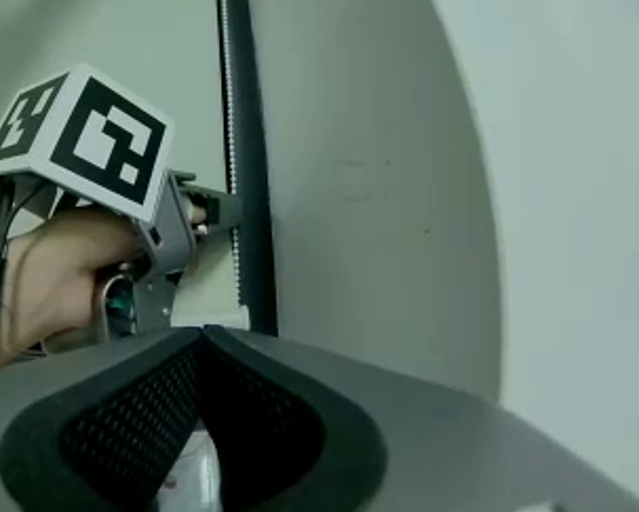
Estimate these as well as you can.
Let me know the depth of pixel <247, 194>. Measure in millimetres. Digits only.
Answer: 284
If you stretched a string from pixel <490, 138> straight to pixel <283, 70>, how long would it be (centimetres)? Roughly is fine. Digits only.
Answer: 20
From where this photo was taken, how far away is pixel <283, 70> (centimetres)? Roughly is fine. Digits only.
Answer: 23
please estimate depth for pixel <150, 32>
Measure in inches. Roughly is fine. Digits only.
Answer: 9
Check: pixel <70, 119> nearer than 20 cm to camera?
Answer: Yes
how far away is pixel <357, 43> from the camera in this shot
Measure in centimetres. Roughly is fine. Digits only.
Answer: 14
